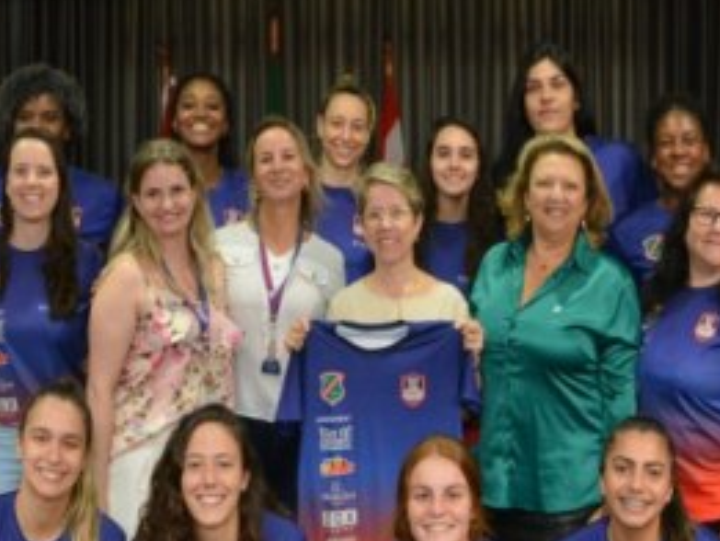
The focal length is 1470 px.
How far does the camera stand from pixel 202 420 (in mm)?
3239

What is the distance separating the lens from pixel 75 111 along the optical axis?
463 centimetres

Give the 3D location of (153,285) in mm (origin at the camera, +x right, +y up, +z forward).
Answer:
(-520, -40, 3692)

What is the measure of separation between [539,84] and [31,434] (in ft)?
6.48

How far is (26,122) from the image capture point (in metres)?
4.46

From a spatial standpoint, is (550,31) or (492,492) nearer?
(492,492)

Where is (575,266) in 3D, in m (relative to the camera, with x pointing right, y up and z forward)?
(0.54, 0.01, 3.68)

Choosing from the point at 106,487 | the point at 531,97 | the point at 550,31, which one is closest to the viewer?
the point at 106,487

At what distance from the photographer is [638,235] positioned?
423 centimetres

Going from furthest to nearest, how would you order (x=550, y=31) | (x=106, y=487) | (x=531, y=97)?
1. (x=550, y=31)
2. (x=531, y=97)
3. (x=106, y=487)

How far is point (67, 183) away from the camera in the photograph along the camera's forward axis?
395cm

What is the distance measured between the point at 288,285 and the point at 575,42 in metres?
4.62

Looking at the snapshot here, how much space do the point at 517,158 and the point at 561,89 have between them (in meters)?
0.26

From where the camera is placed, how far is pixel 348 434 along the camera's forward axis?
12.0 feet

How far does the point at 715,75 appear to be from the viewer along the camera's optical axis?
8.07 meters

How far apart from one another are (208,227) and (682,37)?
4874mm

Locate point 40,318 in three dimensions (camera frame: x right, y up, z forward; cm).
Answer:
(-82, -12, 375)

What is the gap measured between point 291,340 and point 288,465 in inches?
15.1

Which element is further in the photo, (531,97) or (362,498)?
(531,97)

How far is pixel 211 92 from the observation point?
4.56m

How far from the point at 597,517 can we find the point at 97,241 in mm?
1733

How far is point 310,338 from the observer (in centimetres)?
370

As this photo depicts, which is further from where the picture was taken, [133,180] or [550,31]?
[550,31]
